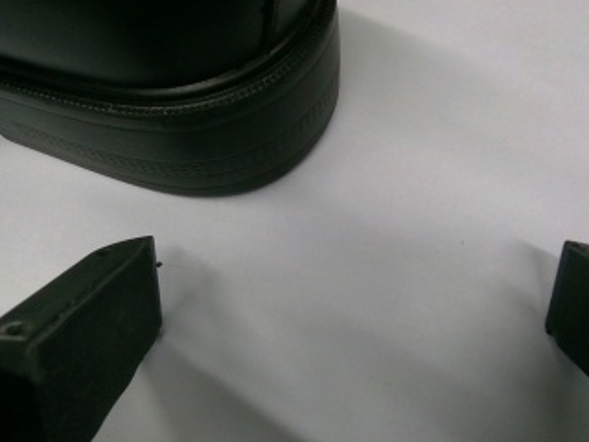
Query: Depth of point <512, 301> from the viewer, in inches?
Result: In this image, the depth of point <512, 301> is roughly 4.4 inches.
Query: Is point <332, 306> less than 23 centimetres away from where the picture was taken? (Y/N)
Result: Y
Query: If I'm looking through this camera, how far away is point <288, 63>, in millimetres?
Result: From the lens, point <288, 63> is about 98 millimetres away.
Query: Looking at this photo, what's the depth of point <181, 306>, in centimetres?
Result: The depth of point <181, 306> is 11.4 centimetres.
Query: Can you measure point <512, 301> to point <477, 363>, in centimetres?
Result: Point <477, 363> lies at a distance from point <512, 301> of about 2.1 centimetres.
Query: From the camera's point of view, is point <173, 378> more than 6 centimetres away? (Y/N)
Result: Y
